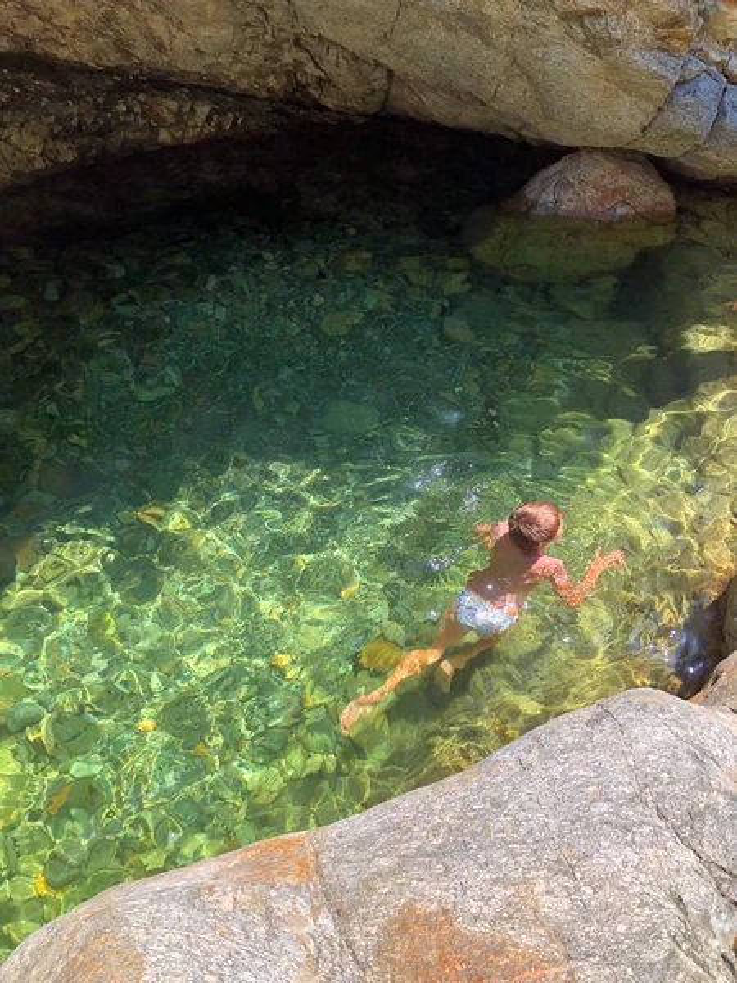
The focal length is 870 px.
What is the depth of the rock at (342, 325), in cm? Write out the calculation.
Edges: (320, 324), (362, 319)
Actual size ≈ 34.4 cm
Size in pixels = √((362 - 320)² + (324 - 319)²) = 42 px
Depth = focal length · actual size / size in pixels = 870 · 34.4 / 42 = 712.6 cm
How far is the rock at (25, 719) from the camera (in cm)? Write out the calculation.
Edges: (5, 727), (45, 709)
Actual size ≈ 23.0 cm
Size in pixels = √((45 - 5)² + (727 - 709)²) = 44 px
Depth = focal length · actual size / size in pixels = 870 · 23.0 / 44 = 454.8 cm
